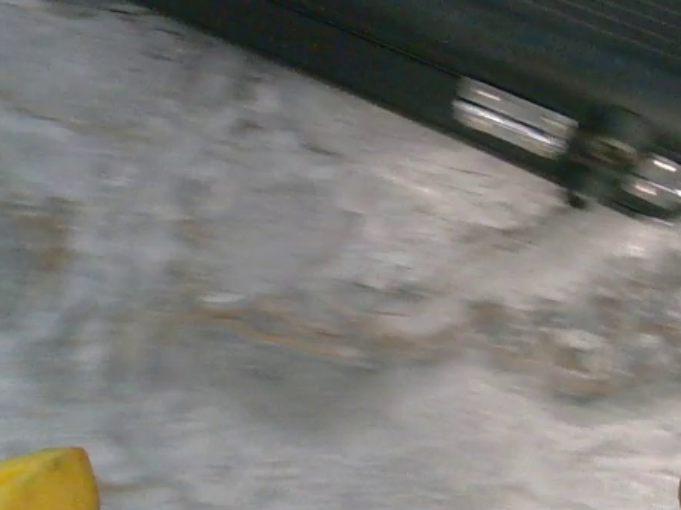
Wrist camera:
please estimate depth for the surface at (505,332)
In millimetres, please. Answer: 193mm.
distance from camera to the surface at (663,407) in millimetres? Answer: 181mm.
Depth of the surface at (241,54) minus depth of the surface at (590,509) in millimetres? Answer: 68mm.
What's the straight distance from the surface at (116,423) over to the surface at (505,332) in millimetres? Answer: 128mm.
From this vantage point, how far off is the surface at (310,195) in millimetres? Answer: 216mm.
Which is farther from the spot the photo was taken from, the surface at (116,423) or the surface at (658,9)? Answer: The surface at (116,423).
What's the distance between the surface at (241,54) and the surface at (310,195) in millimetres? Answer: 70mm.
